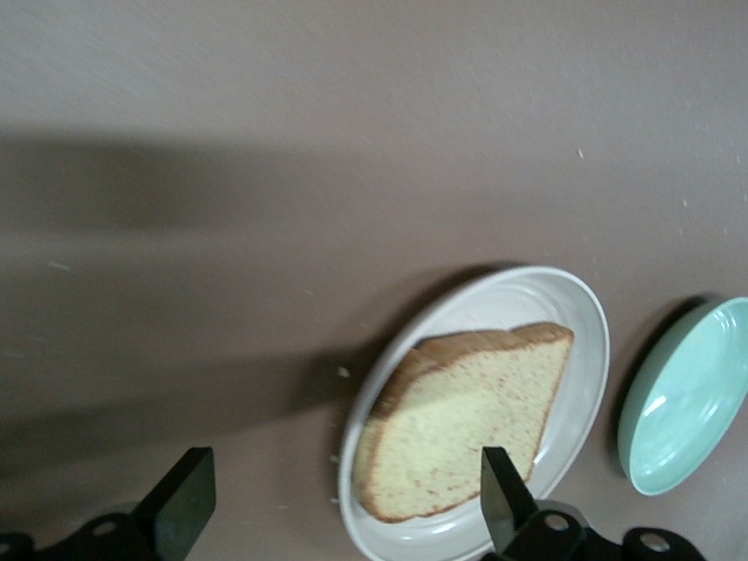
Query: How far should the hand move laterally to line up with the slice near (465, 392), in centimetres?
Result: Maybe 5.7 centimetres right.
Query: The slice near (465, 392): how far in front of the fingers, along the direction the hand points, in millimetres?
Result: Estimated 78 millimetres.
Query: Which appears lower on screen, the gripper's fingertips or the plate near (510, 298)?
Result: The gripper's fingertips are lower in the image.
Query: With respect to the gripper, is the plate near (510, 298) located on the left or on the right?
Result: Right!
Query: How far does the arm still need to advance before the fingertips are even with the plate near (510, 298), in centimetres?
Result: It's 10.6 centimetres.
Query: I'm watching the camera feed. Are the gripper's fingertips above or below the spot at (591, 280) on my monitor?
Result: In the picture, the gripper's fingertips are below the spot at (591, 280).
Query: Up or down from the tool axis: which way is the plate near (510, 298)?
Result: You'd move up.
